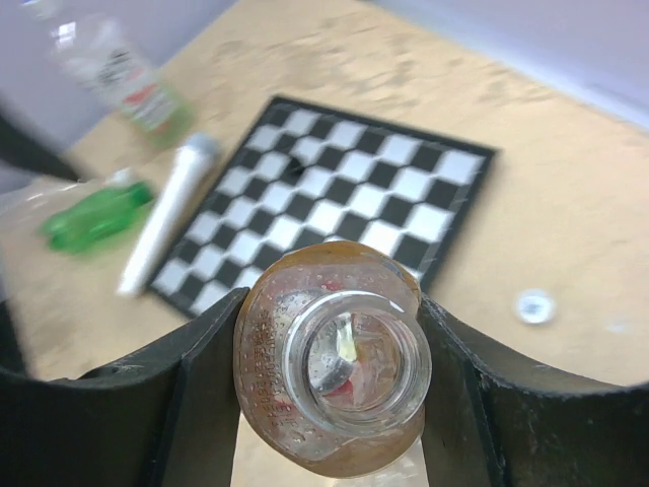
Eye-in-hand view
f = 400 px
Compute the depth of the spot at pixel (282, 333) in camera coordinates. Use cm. It's 11.7 centimetres away.
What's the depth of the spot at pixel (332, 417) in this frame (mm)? 105 millimetres from the camera.
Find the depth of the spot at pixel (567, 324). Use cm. I'd estimate 34.6 centimetres.
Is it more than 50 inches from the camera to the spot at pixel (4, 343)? no
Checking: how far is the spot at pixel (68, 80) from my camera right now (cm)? Depth: 67.7 centimetres.
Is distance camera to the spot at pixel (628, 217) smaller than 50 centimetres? yes
